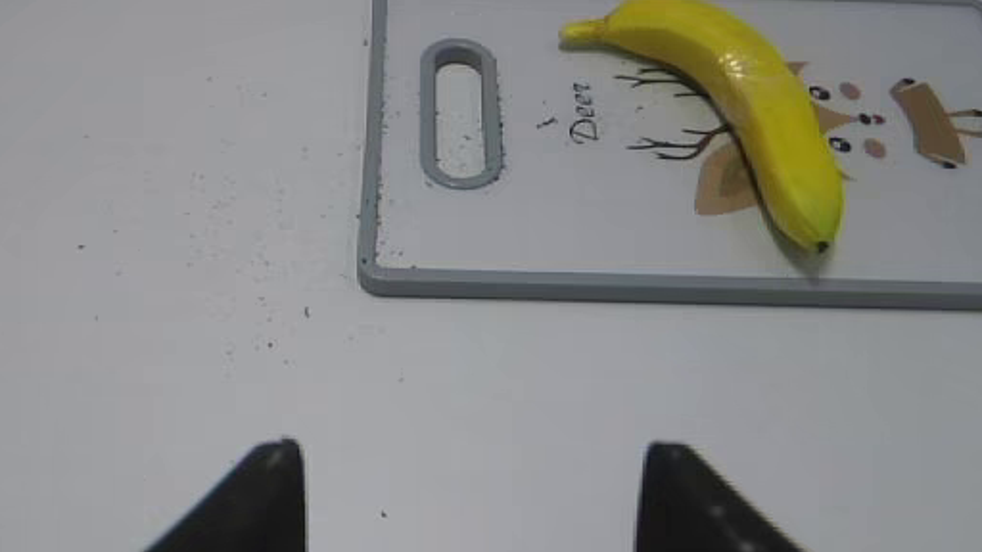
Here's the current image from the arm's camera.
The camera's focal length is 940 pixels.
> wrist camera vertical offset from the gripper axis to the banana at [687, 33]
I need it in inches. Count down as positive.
-0.5
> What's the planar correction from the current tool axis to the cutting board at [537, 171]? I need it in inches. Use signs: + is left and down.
(-1.4, 1.8)
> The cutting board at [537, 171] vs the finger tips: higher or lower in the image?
higher
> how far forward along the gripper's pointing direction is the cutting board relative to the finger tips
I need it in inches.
13.6
